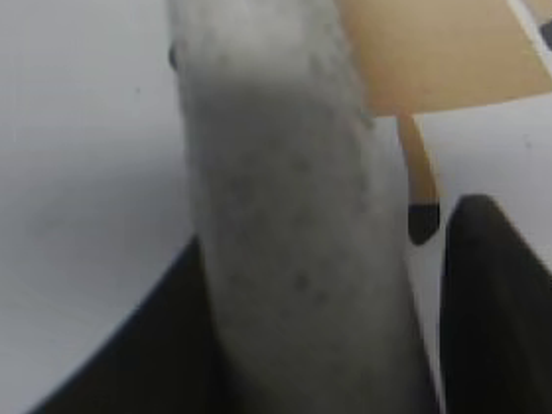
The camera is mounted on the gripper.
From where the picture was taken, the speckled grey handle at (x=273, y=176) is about 8.6 centimetres away.
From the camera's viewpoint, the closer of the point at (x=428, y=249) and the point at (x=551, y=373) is the point at (x=551, y=373).
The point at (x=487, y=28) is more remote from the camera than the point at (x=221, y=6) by 7.2 centimetres.
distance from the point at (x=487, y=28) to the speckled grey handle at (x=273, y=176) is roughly 8.4 centimetres
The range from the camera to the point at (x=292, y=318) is 8.8 centimetres.
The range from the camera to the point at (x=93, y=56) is 17.1 centimetres.
